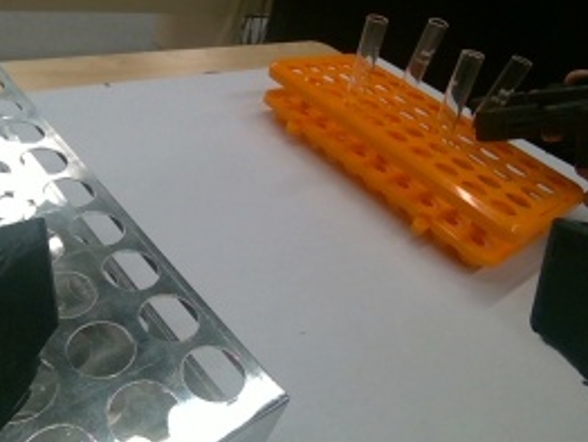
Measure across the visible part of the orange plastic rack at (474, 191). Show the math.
Real size ≈ 24.0 cm
Edges: (270, 68), (539, 234)
Size in pixels = √((539 - 270)² + (234 - 68)²) = 316 px
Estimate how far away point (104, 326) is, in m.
0.15
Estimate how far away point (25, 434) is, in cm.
11.6
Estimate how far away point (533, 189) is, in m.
0.34
